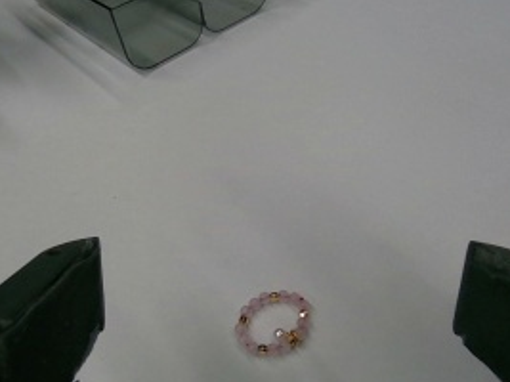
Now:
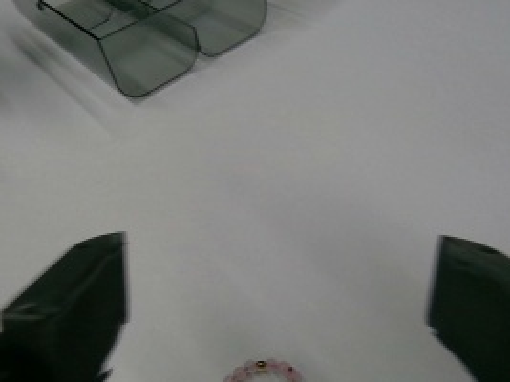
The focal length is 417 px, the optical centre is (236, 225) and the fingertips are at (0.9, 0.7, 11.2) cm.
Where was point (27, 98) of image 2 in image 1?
[36, 71]
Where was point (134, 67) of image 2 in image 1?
[141, 41]
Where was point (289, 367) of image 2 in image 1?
[300, 297]
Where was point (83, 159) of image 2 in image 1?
[94, 125]
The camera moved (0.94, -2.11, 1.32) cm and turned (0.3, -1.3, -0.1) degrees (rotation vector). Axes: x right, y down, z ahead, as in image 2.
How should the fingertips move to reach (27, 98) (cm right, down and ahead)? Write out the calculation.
Same point in image 1: (36, 71)
Lens distortion: small
Without the rotation = (36, 71) rotated by (-0.3, 1.3, 0.1) degrees = (48, 75)
Shift in y = 75 − 98 = -23 px
Pixels from centre = 75 − 225 = -150 px
Depth = (focal length × move down − pixels from centre × move ahead) / shift = (417 × (-2.11) − (-150) × 1.32) / (-23) = (-879.87 − (-198)) / (-23) = -681.87 / (-23) = 29.6 cm
Right of the camera = (x − centre x) × depth / focal length = (27 − 236) × 29.6 / 417 = -14.8 cm
Down from the camera = (y − centre y) × depth / focal length = (98 − 225) × 29.6 / 417 = -9.0 cm
From the fingertips = (right, down, depth) − fingertips = (-14.8, -9.0, 29.6) − (0.9, 0.7, 11.2) = (-15.7, -9.7, 18.4) cm
Would the fingertips close on that exact spot? no
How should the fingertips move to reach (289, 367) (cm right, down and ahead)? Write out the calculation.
Same point in image 1: (300, 297)
Lens distortion: small
Without the rotation = (300, 297) rotated by (-0.3, 1.3, 0.1) degrees = (310, 300)
Shift in y = 300 − 367 = -67 px
Pixels from centre = 300 − 225 = 75 px
Depth = (focal length × move down − pixels from centre × move ahead) / shift = (417 × (-2.11) − 75 × 1.32) / (-67) = (-879.87 − 99) / (-67) = -978.87 / (-67) = 14.6 cm
Right of the camera = (x − centre x) × depth / focal length = (289 − 236) × 14.6 / 417 = 1.9 cm
Down from the camera = (y − centre y) × depth / focal length = (367 − 225) × 14.6 / 417 = 5.0 cm
From the fingertips = (right, down, depth) − fingertips = (1.9, 5.0, 14.6) − (0.9, 0.7, 11.2) = (1.0, 4.3, 3.4) cm
Would the fingertips close on that exact spot? no
